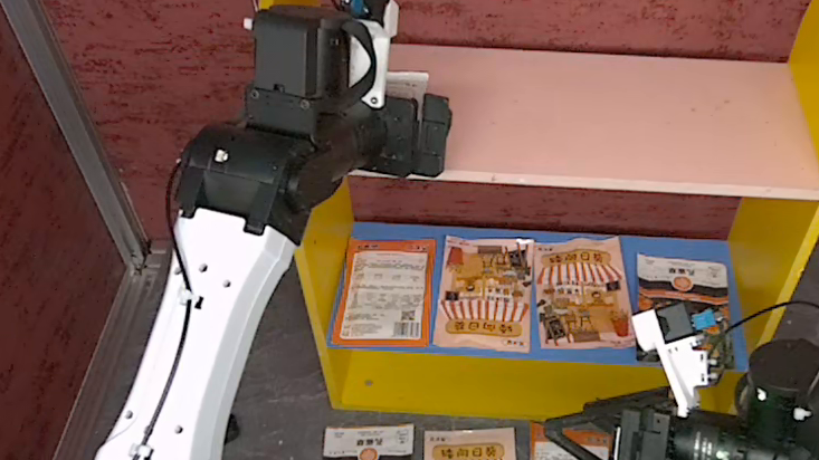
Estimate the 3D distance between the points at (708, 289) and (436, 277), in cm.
33.6
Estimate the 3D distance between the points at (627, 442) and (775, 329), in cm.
34.0
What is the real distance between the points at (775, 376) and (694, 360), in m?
0.095
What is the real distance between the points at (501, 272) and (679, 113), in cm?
30.7
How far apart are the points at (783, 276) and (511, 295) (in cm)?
31.9
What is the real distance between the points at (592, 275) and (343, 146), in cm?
47.1
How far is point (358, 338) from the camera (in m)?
0.940
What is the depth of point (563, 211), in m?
1.227
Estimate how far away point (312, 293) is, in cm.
87.3
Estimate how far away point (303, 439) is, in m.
1.018
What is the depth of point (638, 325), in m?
0.662
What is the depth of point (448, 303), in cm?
97.3
